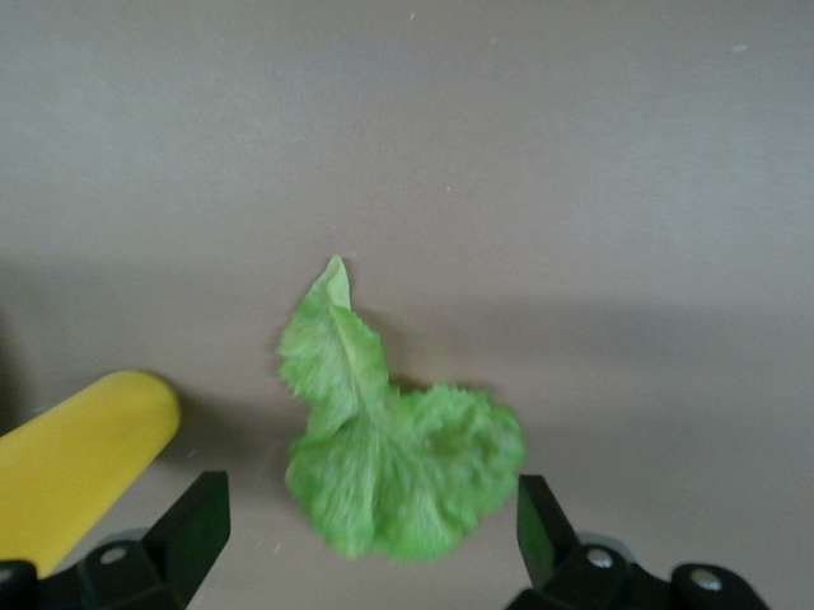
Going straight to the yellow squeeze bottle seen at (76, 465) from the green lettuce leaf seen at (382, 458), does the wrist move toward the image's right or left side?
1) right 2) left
2)
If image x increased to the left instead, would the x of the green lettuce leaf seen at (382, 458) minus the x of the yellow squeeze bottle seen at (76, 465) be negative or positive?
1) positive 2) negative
2)
